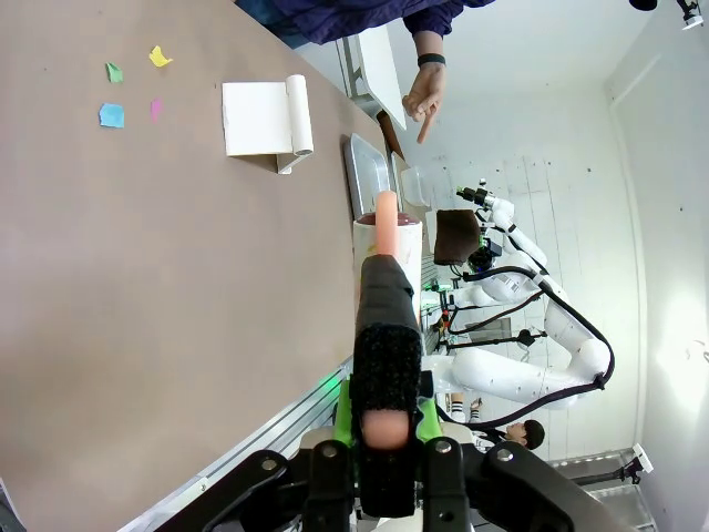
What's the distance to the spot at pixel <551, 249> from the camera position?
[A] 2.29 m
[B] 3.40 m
[B]
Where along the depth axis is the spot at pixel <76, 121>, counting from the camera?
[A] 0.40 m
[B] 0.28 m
[B]
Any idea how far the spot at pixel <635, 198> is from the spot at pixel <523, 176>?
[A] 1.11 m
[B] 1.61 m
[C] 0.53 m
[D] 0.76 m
[A]
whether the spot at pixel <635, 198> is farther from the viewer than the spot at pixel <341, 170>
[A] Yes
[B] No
[A]
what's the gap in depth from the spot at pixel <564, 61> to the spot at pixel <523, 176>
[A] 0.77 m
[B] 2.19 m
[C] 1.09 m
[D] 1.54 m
[A]
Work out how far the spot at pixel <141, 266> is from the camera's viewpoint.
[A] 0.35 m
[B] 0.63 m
[A]
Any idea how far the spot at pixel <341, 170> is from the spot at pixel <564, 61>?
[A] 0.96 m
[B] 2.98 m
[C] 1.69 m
[B]
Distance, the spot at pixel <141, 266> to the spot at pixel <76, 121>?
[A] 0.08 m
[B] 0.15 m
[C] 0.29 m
[B]
